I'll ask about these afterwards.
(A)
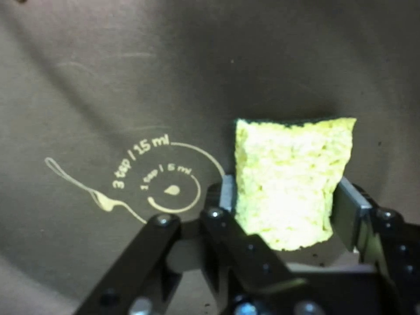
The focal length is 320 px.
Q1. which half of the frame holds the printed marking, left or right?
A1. left

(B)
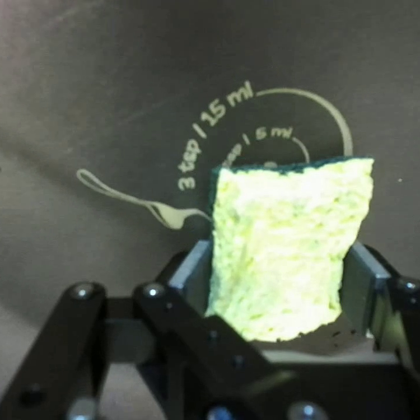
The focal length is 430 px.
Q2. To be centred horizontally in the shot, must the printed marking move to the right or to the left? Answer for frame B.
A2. left

